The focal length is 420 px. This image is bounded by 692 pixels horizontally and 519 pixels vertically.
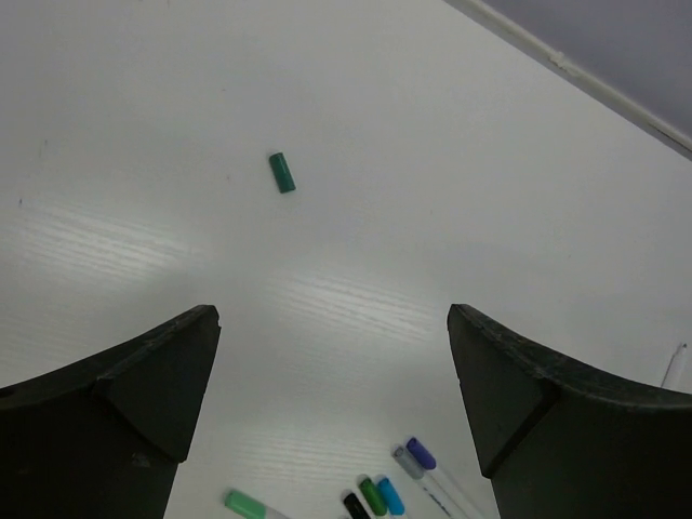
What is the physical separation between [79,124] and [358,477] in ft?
1.112

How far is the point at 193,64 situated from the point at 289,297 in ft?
0.623

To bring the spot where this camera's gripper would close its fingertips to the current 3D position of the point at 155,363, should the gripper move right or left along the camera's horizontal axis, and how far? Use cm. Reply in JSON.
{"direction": "left", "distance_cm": 4.1}

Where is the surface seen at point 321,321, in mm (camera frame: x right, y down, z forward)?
(-22, 46, 345)

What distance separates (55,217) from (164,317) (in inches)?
3.75

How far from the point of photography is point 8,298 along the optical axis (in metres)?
0.263

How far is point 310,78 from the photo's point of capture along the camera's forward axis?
0.350 metres

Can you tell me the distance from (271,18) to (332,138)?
10.6 centimetres

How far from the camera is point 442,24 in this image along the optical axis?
0.406 m

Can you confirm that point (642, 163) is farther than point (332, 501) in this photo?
Yes

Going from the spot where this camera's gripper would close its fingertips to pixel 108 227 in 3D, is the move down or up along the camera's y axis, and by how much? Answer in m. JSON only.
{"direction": "up", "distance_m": 0.042}

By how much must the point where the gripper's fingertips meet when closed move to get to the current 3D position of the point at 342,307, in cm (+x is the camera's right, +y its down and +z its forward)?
(0.0, 1.9, 20.3)

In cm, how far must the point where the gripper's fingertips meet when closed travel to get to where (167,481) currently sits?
7.0

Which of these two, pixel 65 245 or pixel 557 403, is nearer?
pixel 557 403

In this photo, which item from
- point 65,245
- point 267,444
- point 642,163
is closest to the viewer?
point 65,245

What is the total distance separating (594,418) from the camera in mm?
62

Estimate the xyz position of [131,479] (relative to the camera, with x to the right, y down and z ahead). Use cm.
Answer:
(-4.7, 4.6, 9.1)

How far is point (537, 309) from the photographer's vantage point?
0.438 meters

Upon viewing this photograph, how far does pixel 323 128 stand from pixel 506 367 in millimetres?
297

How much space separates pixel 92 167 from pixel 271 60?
15.8 centimetres

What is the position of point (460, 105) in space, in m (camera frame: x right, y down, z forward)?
(0.108, -0.156, 0.410)

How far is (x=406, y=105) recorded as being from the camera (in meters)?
0.385

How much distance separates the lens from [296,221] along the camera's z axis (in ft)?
1.115

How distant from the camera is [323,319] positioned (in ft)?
1.133

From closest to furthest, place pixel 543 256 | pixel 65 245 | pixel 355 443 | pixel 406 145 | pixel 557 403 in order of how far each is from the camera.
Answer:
pixel 557 403
pixel 65 245
pixel 355 443
pixel 406 145
pixel 543 256

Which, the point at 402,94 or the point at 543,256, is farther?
the point at 543,256

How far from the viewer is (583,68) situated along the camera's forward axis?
0.490 m
